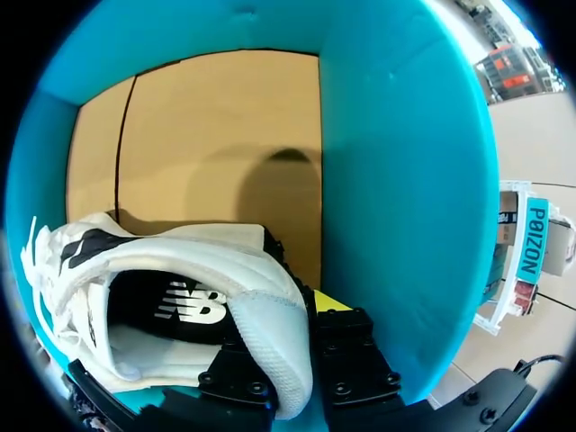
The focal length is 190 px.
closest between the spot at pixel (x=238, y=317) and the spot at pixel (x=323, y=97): spot at pixel (x=238, y=317)
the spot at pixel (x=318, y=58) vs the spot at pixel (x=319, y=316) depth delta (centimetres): 6.0
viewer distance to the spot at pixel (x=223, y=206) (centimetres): 14.6
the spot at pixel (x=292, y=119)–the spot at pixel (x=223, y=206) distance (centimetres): 9.4
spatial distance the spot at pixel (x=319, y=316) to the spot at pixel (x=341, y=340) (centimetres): 1.6
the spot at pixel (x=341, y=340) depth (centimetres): 6.9
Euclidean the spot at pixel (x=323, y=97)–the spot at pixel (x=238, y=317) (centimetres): 16.7
